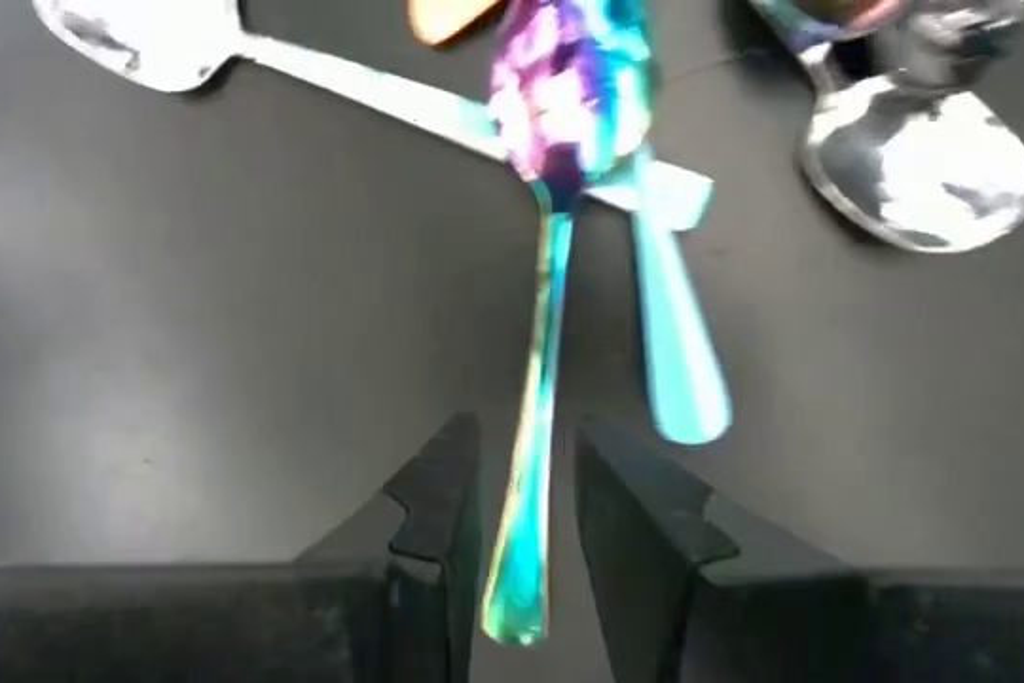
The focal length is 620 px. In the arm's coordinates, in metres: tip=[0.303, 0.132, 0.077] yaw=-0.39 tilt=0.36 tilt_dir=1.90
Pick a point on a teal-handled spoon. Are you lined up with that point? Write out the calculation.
Teal-handled spoon: at (674, 361)
Spot straight below the gripper: (570, 377)
Gap right in the image: about 0.028 m
Gap up in the image: about 0.007 m
Image right, in the arm's axes = (cos(yaw), sin(yaw)) = (cos(-0.39), sin(-0.39)) = (0.925, -0.380)
Image up, in the arm's axes = (-sin(yaw), cos(yaw)) = (0.380, 0.925)
Move = gap right * image right + gap up * image up = 0.028 * (0.925, -0.380) + 0.007 * (0.380, 0.925) = (0.029, -0.004) m
New position = tip + move = (0.303, 0.132) + (0.029, -0.004) = (0.332, 0.128) m
Length of the move = sqrt(0.029^2 + (-0.004)^2) = 0.029 m
Lined up (within 0.02 m)? 0.029 >= 0.02, so no
